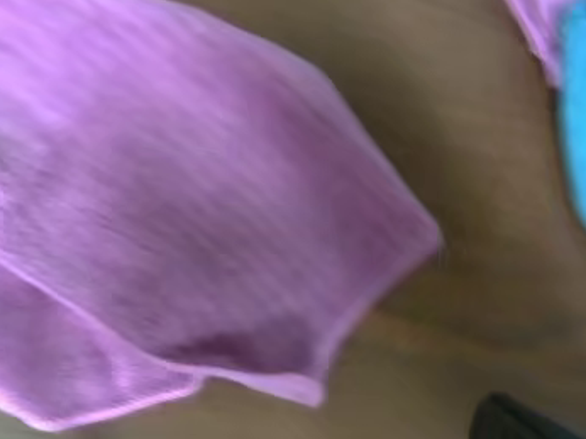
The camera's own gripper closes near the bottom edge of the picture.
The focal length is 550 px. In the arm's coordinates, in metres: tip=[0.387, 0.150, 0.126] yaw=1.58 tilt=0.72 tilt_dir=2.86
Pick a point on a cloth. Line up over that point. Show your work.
Cloth: pixel (127, 222)
Spot straight below the gripper: (134, 401)
Offset right in the picture ≈ -0.006 m
Offset up in the picture ≈ 0.073 m
Picture right, in the arm's axes = (cos(yaw), sin(yaw)) = (cos(1.58), sin(1.58)) = (-0.009, 1.000)
Picture up, in the arm's axes = (-sin(yaw), cos(yaw)) = (-1.000, -0.009)
Move = offset right * picture right + offset up * picture up = -0.006 * (-0.009, 1.000) + 0.073 * (-1.000, -0.009) = (-0.073, -0.007) m
Target = tip + move = (0.387, 0.150) + (-0.073, -0.007) = (0.314, 0.143) m
Distance to move = sqrt((-0.073)^2 + (-0.007)^2) = 0.073 m
Lined up already (within 0.02 m)? 0.073 >= 0.02, so no
